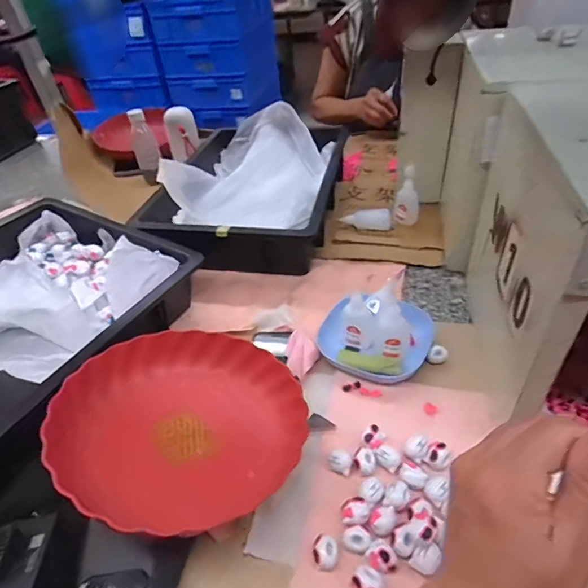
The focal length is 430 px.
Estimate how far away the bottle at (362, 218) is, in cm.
76.8
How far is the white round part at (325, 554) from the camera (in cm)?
37.3
